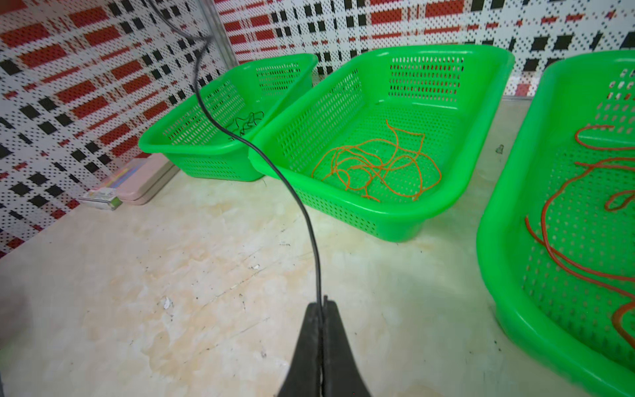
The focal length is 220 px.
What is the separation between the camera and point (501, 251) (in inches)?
5.79

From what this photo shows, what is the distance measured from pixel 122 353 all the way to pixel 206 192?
9.61 inches

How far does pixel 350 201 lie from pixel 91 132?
2.222ft

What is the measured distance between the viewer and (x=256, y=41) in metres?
0.69

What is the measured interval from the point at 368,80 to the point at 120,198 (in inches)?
21.70

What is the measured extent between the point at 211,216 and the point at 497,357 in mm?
390

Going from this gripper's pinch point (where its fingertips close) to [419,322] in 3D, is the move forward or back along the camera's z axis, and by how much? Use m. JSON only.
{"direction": "forward", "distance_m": 0.116}

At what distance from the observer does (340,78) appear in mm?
426

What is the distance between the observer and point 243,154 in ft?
1.15

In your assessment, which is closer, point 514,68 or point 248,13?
point 514,68

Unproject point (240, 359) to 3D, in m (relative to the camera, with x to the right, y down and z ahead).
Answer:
(-0.080, 0.153, 0.222)

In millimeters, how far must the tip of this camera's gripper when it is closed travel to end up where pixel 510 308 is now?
110

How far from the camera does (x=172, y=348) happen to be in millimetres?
243

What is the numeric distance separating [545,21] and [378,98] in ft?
0.95

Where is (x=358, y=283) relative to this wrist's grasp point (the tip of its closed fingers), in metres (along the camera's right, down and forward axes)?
(0.042, 0.041, 0.153)

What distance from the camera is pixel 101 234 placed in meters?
0.40

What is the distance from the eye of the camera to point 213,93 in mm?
554

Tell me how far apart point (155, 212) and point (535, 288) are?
0.55m

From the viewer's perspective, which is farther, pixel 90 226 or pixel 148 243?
pixel 90 226

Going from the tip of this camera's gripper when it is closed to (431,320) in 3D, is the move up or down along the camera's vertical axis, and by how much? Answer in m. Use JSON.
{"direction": "down", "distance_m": 0.060}

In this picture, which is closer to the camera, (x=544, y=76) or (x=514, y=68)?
(x=544, y=76)

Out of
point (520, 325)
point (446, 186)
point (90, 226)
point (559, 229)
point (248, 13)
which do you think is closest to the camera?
point (520, 325)

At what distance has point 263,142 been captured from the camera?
1.041 ft

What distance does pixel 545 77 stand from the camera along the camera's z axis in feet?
0.88

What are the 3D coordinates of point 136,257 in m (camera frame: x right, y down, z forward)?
(-0.288, 0.091, 0.347)

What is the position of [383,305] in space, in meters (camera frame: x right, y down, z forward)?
(0.066, 0.105, 0.227)

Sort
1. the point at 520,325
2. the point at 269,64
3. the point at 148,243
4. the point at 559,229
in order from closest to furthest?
the point at 520,325, the point at 559,229, the point at 148,243, the point at 269,64
